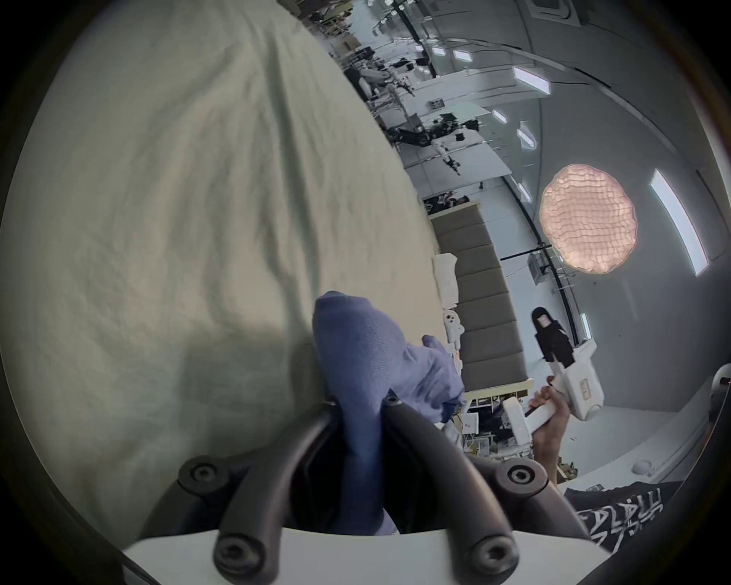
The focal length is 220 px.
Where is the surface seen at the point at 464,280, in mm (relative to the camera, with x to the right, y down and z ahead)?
(565, -72, 1156)

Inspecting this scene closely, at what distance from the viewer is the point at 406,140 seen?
7.469 ft

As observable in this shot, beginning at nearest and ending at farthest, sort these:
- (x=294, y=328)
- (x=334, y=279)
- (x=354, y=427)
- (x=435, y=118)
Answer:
(x=354, y=427) < (x=294, y=328) < (x=334, y=279) < (x=435, y=118)

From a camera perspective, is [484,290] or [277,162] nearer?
[277,162]

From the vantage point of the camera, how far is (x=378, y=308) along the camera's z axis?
26.2 centimetres

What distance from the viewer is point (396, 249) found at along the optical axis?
41.0 centimetres

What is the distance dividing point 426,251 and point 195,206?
31.85 inches

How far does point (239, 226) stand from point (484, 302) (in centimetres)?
120.0

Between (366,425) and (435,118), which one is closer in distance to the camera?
(366,425)

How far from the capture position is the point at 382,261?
31.7 centimetres

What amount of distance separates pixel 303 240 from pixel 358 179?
0.205 m

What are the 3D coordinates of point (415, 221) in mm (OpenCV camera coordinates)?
(183, -262, 755)

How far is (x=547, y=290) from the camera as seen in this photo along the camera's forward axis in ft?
17.916

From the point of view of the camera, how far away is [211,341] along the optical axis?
3.18 inches

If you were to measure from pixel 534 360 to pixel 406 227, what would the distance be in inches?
289.23

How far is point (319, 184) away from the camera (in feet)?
0.654

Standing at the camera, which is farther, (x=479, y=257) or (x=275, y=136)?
(x=479, y=257)

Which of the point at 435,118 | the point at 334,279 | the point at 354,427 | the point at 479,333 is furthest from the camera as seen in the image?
the point at 435,118

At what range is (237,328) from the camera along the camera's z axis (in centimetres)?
9.5

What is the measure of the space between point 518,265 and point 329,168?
26.639 ft

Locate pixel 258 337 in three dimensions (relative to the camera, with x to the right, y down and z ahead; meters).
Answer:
(-0.057, 0.024, 0.105)

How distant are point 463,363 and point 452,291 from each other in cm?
42.2

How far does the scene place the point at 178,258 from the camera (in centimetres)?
7.2
